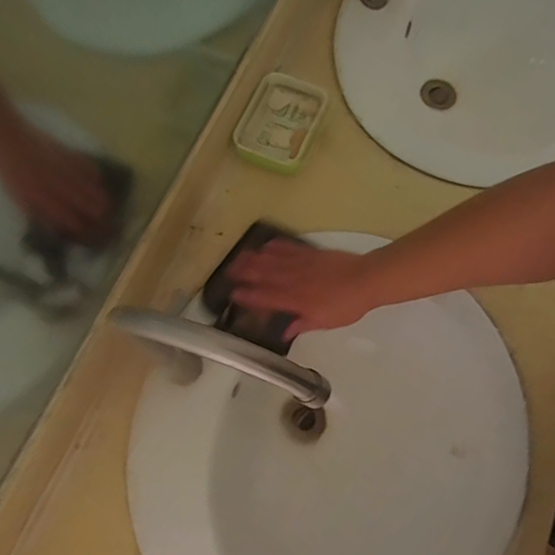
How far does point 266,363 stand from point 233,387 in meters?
0.305

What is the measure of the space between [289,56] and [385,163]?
280 millimetres

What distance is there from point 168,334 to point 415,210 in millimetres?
440

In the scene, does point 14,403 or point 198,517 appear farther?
point 14,403

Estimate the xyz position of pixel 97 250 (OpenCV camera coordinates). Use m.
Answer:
(-0.223, -0.034, 0.572)

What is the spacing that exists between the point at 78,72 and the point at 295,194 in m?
0.364

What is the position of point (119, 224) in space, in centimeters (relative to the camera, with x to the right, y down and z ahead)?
(-20.2, -6.8, 59.1)

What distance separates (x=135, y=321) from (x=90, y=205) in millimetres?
377

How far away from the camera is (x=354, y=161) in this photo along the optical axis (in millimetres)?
630

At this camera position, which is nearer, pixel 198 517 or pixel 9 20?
pixel 198 517

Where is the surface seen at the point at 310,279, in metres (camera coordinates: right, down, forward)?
(0.039, 0.002, 0.536)

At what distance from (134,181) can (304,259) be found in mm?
254

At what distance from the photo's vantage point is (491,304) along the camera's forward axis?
567 mm

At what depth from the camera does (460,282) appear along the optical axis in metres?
0.440

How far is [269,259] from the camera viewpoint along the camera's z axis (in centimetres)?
55.6

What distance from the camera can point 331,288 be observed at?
525 millimetres

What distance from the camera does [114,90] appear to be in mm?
666

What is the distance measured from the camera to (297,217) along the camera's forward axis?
2.030 ft

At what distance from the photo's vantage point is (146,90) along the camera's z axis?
654 mm

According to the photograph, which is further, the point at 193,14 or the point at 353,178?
the point at 193,14

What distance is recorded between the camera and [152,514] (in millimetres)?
508

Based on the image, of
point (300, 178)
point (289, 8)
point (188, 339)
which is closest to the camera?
point (188, 339)

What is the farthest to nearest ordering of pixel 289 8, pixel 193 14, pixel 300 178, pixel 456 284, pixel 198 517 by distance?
pixel 193 14, pixel 289 8, pixel 300 178, pixel 198 517, pixel 456 284
